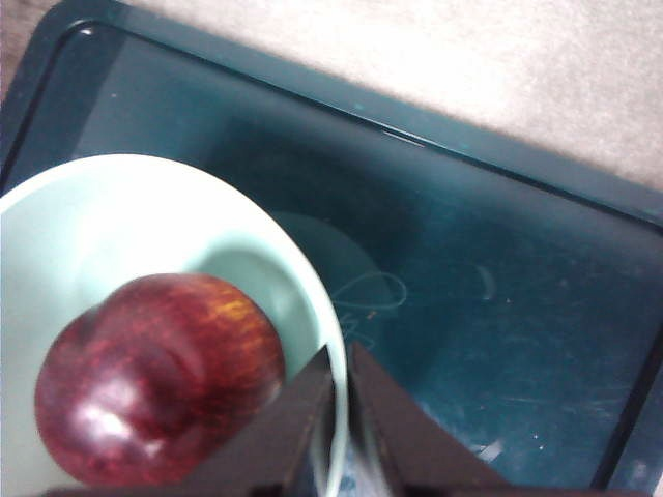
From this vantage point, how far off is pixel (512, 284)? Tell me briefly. From the lens, pixel (512, 284) is about 151 millimetres away.
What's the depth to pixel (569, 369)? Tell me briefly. The range from the camera to pixel (569, 369) is 146 millimetres.
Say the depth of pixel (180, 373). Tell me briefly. The estimated depth of pixel (180, 373) from the camera is 111 millimetres.
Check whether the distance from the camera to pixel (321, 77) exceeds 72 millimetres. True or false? True.
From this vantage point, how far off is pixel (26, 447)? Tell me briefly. In camera coordinates, pixel (26, 447) has a depth of 137 millimetres.
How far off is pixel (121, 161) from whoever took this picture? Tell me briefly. The distance between the lens and pixel (121, 161) is 114 millimetres.
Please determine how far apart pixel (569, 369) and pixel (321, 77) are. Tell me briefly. The actual distance between pixel (569, 369) and pixel (321, 77) is close to 127 millimetres.
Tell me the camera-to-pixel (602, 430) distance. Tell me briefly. The camera sees pixel (602, 430) at a depth of 143 millimetres.
